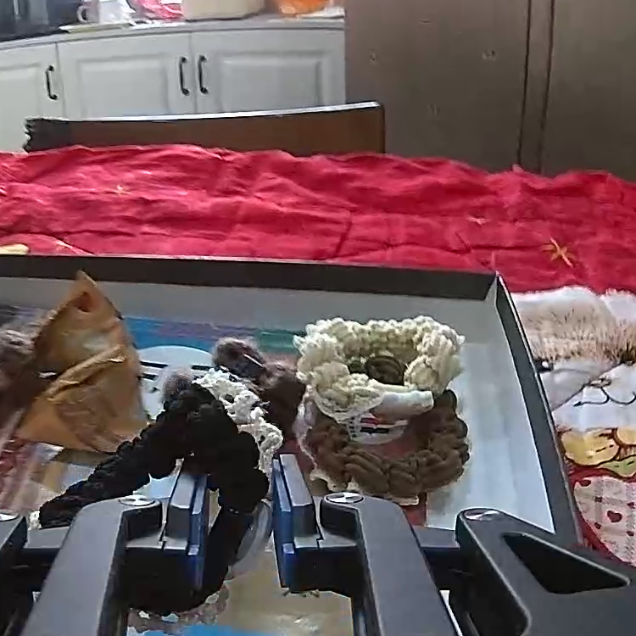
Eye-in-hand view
To pick up the cream knitted scrunchie at (421, 344), how wide is it across? Answer in mm.
65 millimetres

